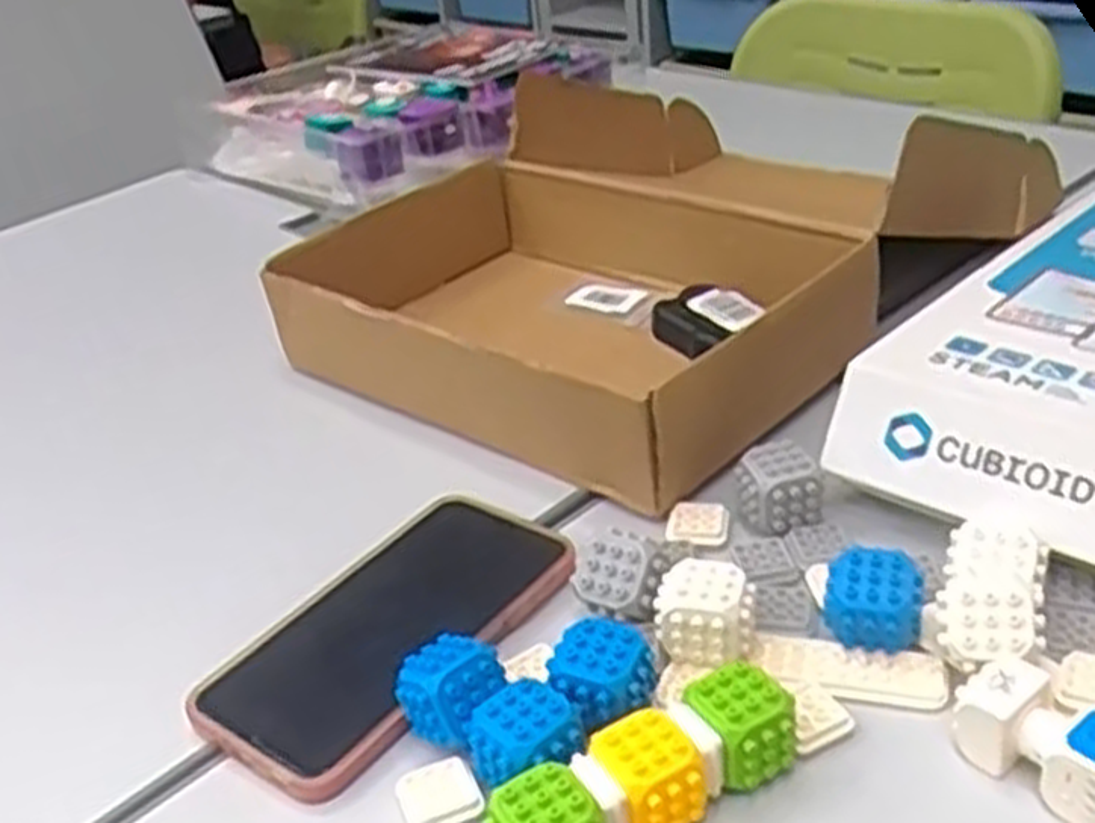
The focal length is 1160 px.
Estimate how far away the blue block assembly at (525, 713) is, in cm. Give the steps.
Edges: (411, 730), (650, 646)
Physical size ~ 9.4 cm
Size in the image = sqrt((650 - 411)**2 + (730 - 646)**2) = 253 px
Distance = focal length * physical size / size in the image = 1160 * 9.4 / 253 = 43.1 cm
